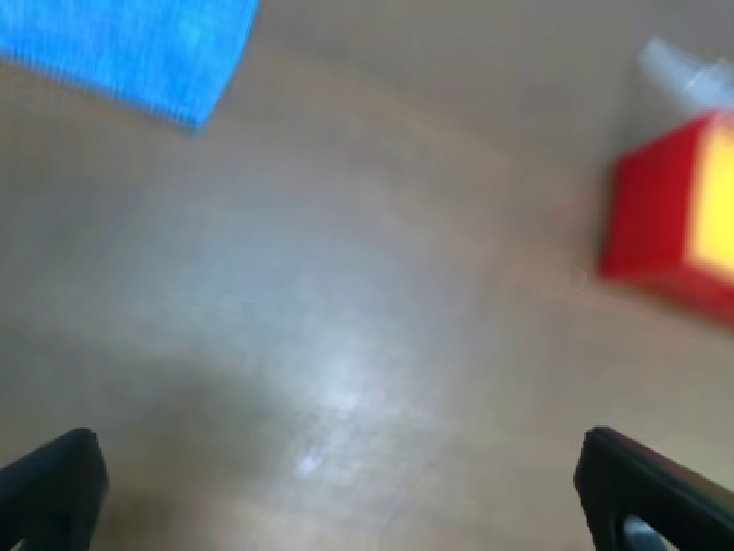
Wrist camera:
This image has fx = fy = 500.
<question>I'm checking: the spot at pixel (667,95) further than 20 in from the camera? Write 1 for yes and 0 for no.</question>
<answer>0</answer>
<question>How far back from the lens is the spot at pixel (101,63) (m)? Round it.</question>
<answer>0.22 m.</answer>
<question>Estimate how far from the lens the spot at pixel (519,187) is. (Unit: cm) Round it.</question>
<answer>29 cm.</answer>
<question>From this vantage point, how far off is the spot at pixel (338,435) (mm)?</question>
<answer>237 mm.</answer>
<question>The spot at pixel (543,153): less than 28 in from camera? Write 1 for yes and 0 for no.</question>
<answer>1</answer>
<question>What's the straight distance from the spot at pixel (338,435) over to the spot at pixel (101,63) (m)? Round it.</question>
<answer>0.21 m.</answer>
